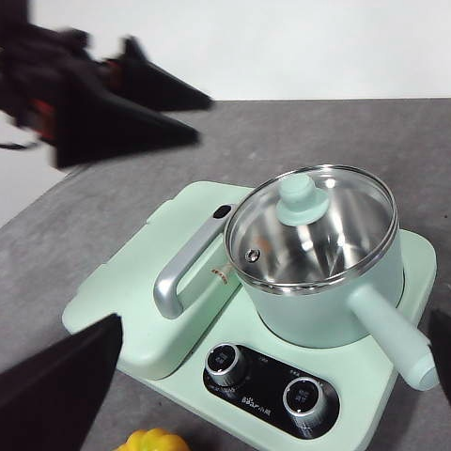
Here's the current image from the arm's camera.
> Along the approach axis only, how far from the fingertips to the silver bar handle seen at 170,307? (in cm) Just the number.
24.6
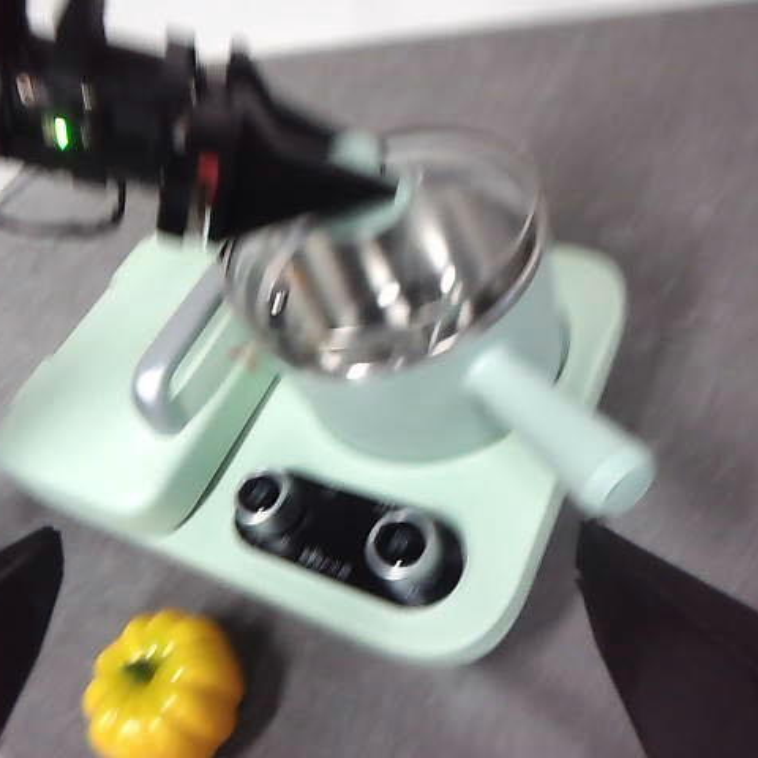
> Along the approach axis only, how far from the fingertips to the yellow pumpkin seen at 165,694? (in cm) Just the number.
17.1
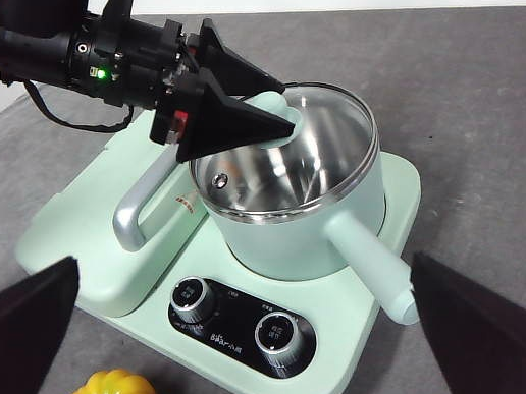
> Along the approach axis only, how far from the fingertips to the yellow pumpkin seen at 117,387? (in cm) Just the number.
17.1
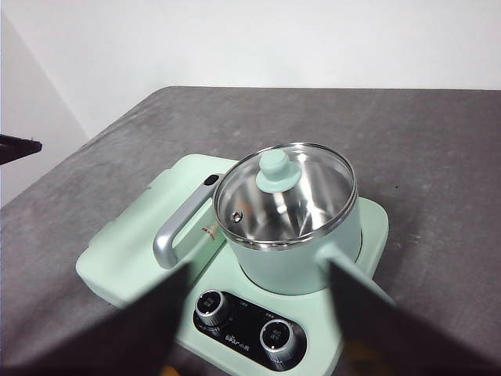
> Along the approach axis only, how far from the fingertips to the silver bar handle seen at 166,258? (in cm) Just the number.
24.6
